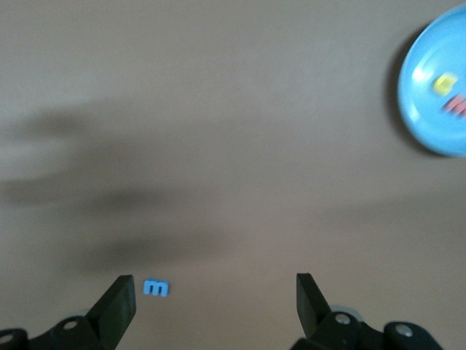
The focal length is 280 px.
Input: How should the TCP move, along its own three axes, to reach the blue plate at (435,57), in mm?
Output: It's 295 mm to the right, 197 mm up and 248 mm forward in the gripper's frame.
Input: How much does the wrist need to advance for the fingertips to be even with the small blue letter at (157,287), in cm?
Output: Still 26.0 cm.
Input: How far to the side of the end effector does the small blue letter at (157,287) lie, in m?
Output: I'd say 0.107 m to the left.
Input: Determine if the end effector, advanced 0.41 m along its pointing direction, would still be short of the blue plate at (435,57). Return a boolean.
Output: false
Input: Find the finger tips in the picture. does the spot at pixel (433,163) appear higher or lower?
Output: In the picture, the spot at pixel (433,163) appears higher than the finger tips.
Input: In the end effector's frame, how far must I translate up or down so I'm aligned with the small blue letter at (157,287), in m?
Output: Move 0.145 m down.
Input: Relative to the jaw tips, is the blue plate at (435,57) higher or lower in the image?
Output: In the image, the blue plate at (435,57) appears higher than the jaw tips.
